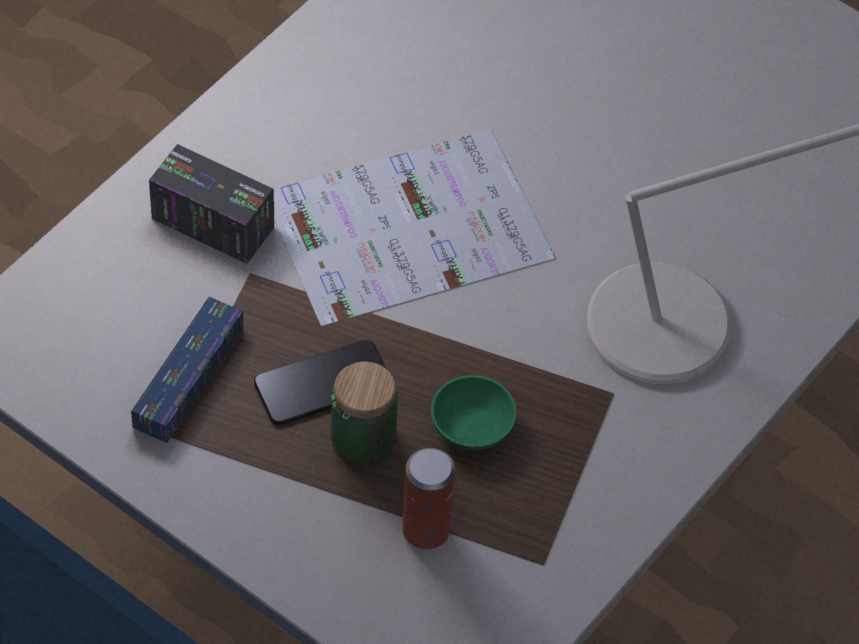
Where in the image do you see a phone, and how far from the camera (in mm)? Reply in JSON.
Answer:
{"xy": [309, 381], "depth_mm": 3216}

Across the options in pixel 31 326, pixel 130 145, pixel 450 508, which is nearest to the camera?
pixel 450 508

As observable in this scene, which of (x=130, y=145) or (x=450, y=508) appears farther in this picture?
(x=130, y=145)

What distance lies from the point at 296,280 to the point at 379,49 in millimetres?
373

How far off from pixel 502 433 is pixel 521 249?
27.4cm

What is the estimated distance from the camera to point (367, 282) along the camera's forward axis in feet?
10.86

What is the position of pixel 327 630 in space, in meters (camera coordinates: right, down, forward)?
(-0.111, 0.335, 3.042)

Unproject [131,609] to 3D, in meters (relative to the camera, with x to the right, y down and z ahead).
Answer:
(-0.265, 0.255, 2.487)

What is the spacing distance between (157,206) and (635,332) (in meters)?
0.59

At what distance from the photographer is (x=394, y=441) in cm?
317.1

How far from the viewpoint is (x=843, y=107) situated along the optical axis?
349.4cm

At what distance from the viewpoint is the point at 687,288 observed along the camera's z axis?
3302 mm

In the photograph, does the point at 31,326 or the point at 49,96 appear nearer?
the point at 31,326

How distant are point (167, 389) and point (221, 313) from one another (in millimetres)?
121

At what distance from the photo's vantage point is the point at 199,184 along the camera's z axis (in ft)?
10.79

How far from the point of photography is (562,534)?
312.2 cm

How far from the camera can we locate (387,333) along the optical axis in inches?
128.69

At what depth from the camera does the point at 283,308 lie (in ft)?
10.77
